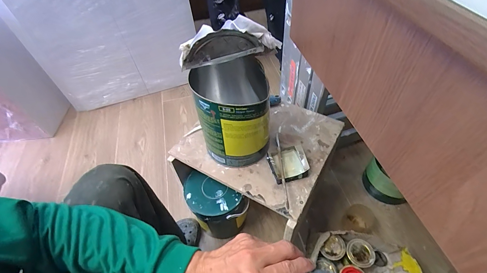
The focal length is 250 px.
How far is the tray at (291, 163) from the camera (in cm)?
56.8
